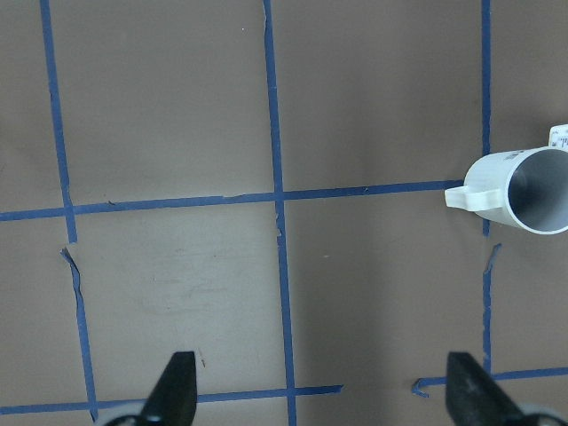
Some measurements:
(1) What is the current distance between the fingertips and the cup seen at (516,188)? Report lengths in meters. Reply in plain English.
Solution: Straight-line range from the fingertips to the cup seen at (516,188): 0.414 meters.
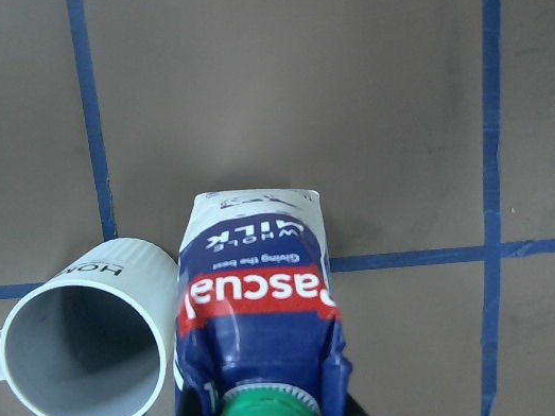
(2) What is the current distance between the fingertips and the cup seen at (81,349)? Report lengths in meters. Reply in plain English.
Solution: Straight-line range from the fingertips to the cup seen at (81,349): 0.182 meters.
